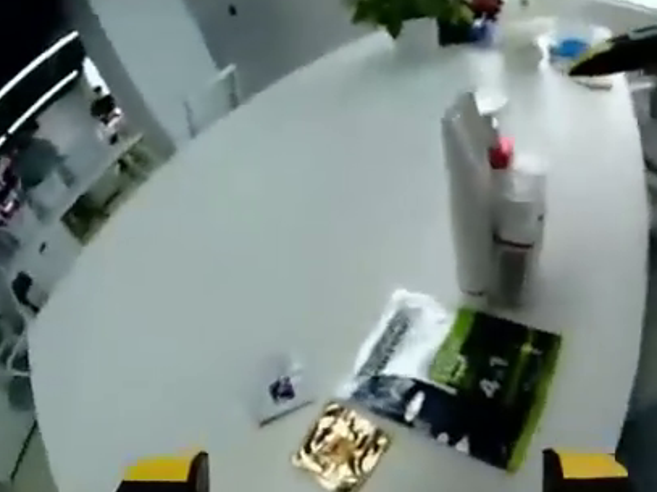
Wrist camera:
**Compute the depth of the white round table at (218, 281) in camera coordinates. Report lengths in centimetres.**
43.9 cm

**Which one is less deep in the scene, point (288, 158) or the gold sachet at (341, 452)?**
The gold sachet at (341, 452)

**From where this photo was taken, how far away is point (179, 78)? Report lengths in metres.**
2.272 m

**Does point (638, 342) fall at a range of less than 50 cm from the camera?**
Yes

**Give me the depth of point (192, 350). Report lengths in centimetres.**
36.8 cm

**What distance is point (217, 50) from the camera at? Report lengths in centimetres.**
274.9 cm

